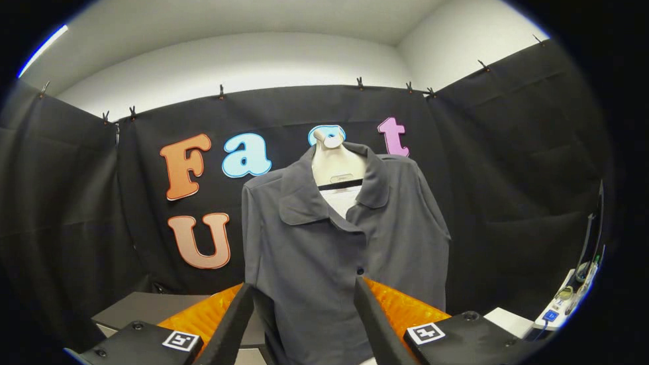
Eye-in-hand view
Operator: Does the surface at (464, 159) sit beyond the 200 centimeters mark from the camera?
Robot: no
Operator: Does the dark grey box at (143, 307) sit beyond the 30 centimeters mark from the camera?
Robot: yes
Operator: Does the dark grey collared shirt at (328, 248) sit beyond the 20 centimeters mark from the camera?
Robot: yes
